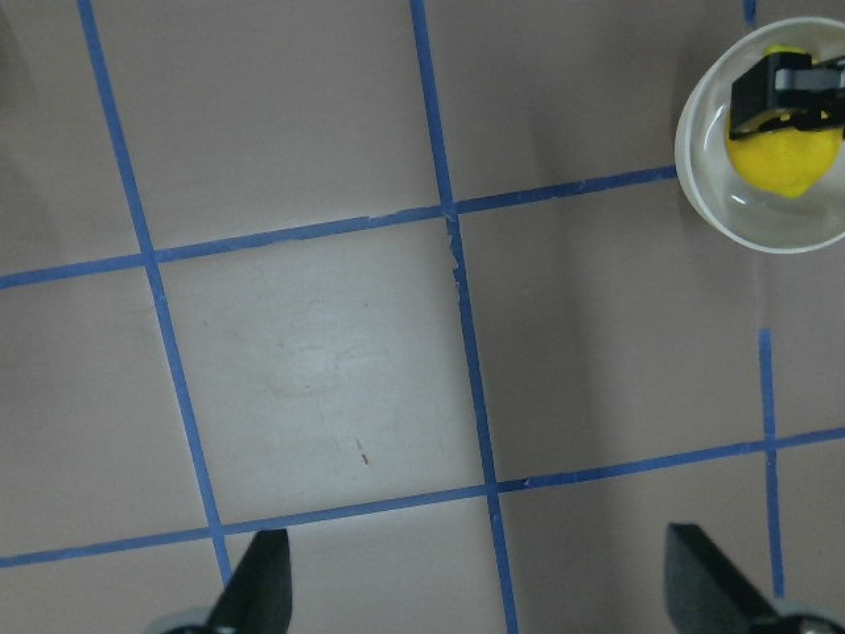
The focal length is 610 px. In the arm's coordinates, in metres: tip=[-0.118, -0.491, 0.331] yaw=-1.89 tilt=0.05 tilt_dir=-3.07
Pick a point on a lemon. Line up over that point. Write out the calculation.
Lemon: pixel (782, 161)
Where the gripper would land: (437, 325)
Error right in the picture ≈ 0.233 m
Error up in the picture ≈ 0.118 m
Picture right, in the arm's axes = (cos(yaw), sin(yaw)) = (cos(-1.89), sin(-1.89)) = (-0.314, -0.949)
Picture up, in the arm's axes = (-sin(yaw), cos(yaw)) = (0.949, -0.314)
Move = error right · picture right + error up · picture up = 0.233 · (-0.314, -0.949) + 0.118 · (0.949, -0.314) = (0.039, -0.258) m
New position = tip + move = (-0.118, -0.491) + (0.039, -0.258) = (-0.079, -0.749) m
Length of the move = √(0.039² + (-0.258)²) = 0.261 m
Lined up before the move (within 0.02 m)? 0.261 ≥ 0.02, so no
